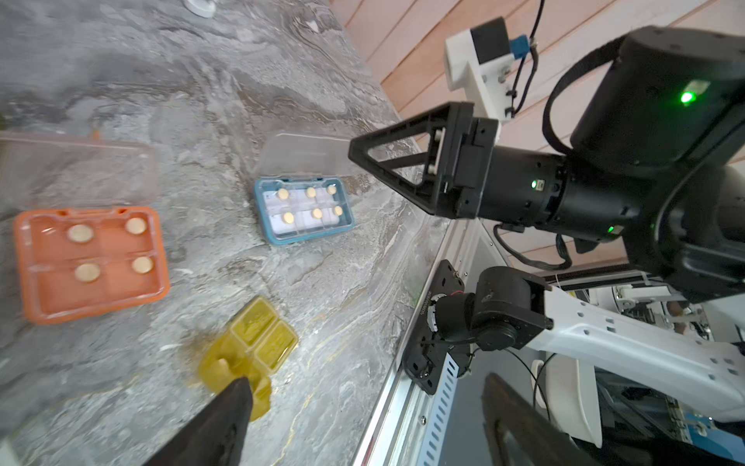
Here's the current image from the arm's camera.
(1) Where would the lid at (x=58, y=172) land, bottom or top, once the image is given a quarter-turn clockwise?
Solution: Top
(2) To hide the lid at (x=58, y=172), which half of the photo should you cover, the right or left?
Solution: Left
